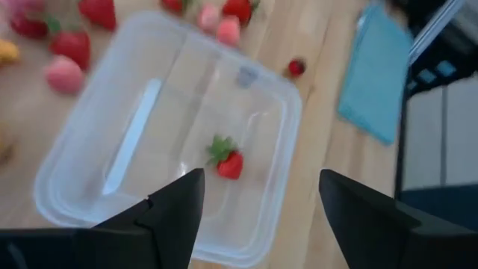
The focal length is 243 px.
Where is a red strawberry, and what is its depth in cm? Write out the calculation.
Pixel: (228, 162)
Edge pixels: (212, 142), (239, 173)
Size in the image = √((239 − 212)² + (173 − 142)²) = 41 px
Physical size ≈ 4.2 cm
Depth = focal length × physical size ÷ size in the image = 243 × 4.2 ÷ 41 = 24.9 cm
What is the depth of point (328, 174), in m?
0.10
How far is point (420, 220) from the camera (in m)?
0.06
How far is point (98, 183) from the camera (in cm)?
21.3
